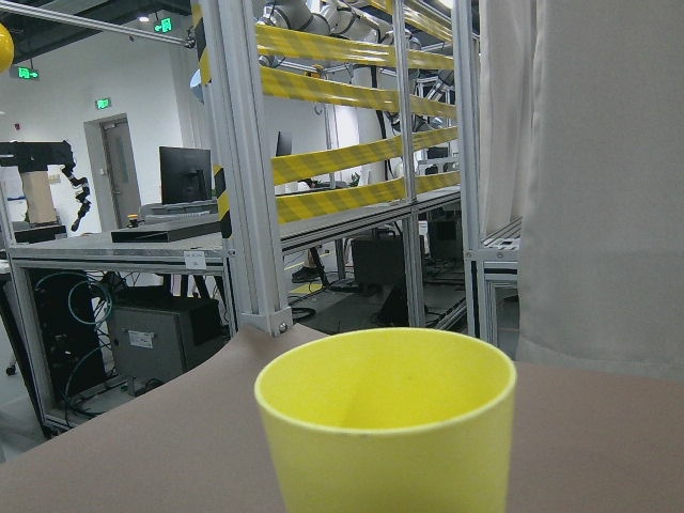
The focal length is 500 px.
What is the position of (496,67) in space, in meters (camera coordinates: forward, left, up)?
(1.063, -0.331, 0.409)

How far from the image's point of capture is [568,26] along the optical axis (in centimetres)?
79.3

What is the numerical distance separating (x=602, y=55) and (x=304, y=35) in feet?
3.357

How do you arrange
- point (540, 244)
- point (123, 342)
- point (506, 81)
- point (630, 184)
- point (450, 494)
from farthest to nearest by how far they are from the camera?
1. point (123, 342)
2. point (506, 81)
3. point (540, 244)
4. point (630, 184)
5. point (450, 494)

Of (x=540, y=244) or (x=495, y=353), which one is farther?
(x=540, y=244)

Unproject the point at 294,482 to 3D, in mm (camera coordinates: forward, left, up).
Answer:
(135, 13, -61)

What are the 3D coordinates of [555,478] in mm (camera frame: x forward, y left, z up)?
(249, -107, -111)

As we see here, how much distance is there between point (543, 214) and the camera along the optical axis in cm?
85.5

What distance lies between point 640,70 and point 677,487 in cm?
73.0

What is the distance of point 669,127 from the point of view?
2.488 feet

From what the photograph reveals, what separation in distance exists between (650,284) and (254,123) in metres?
0.696

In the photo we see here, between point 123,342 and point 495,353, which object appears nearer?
point 495,353

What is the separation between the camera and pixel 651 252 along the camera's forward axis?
31.14 inches

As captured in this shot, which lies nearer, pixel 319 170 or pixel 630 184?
pixel 630 184

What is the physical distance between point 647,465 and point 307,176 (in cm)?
141.2

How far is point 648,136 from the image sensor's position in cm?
77.3

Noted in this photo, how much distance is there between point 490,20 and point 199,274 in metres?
0.932

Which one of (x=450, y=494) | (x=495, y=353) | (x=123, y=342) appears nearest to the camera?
(x=450, y=494)

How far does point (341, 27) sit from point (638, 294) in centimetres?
154.9

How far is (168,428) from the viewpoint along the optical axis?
13.36 inches

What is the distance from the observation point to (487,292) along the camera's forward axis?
0.943 m

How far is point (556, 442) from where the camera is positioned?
278 millimetres

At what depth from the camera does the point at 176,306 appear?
1.898 meters
